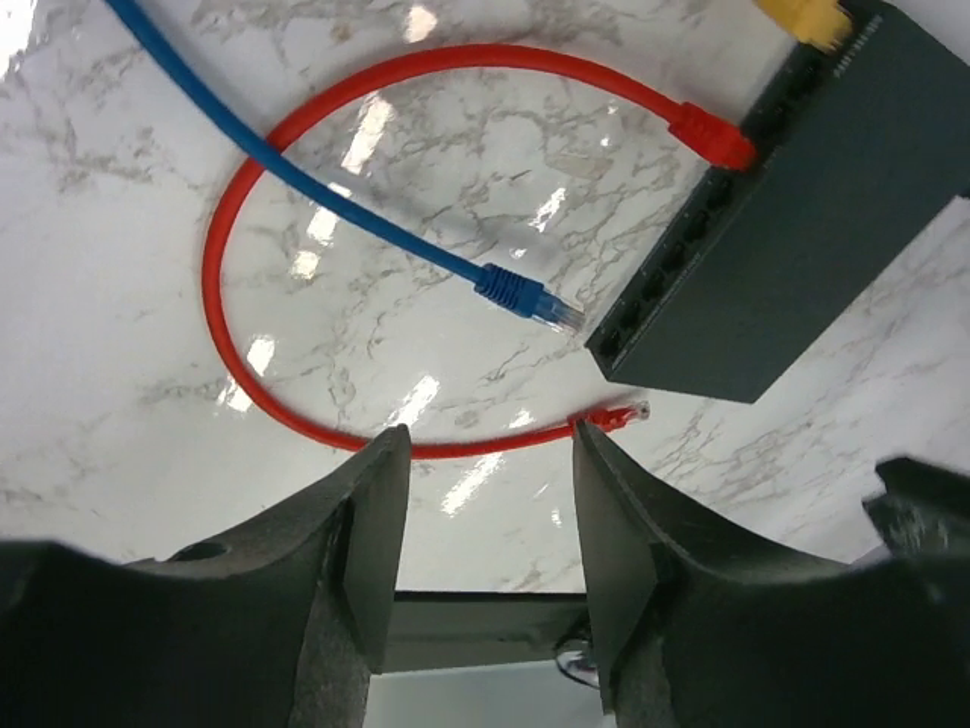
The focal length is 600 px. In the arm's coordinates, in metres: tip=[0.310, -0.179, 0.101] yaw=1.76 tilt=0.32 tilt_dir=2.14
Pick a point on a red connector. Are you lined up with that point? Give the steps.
Red connector: pixel (705, 132)
Spot straight below the gripper: (413, 247)
Offset right in the picture ≈ 0.098 m
Offset up in the picture ≈ 0.036 m
Picture right, in the arm's axes = (cos(yaw), sin(yaw)) = (cos(1.76), sin(1.76)) = (-0.188, 0.982)
Picture up, in the arm's axes = (-sin(yaw), cos(yaw)) = (-0.982, -0.188)
Move = offset right * picture right + offset up * picture up = 0.098 * (-0.188, 0.982) + 0.036 * (-0.982, -0.188) = (-0.054, 0.089) m
New position = tip + move = (0.310, -0.179) + (-0.054, 0.089) = (0.256, -0.090) m
Length of the move = sqrt((-0.054)^2 + 0.089^2) = 0.104 m
Lined up (within 0.02 m)? 0.104 >= 0.02, so no
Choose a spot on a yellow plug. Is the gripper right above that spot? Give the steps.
Yellow plug: pixel (820, 23)
Spot straight below the gripper: (413, 247)
Offset right in the picture ≈ 0.127 m
Offset up in the picture ≈ 0.067 m
Picture right, in the arm's axes = (cos(yaw), sin(yaw)) = (cos(1.76), sin(1.76)) = (-0.188, 0.982)
Picture up, in the arm's axes = (-sin(yaw), cos(yaw)) = (-0.982, -0.188)
Move = offset right * picture right + offset up * picture up = 0.127 * (-0.188, 0.982) + 0.067 * (-0.982, -0.188) = (-0.090, 0.112) m
New position = tip + move = (0.310, -0.179) + (-0.090, 0.112) = (0.220, -0.067) m
Length of the move = sqrt((-0.090)^2 + 0.112^2) = 0.144 m
Lined up (within 0.02 m)? 0.144 >= 0.02, so no
